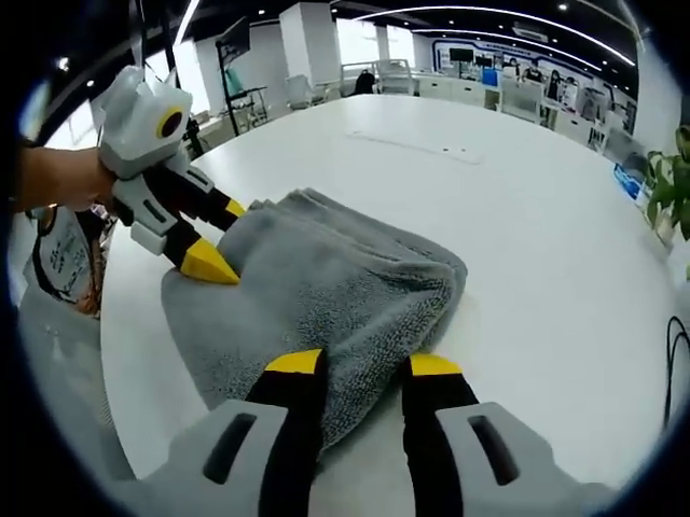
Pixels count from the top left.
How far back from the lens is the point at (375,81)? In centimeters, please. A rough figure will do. 222
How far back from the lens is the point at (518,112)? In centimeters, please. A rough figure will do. 153
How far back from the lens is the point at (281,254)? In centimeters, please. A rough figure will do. 16
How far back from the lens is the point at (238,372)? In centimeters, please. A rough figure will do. 11
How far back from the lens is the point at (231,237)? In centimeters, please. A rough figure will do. 18
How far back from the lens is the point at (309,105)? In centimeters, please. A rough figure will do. 275
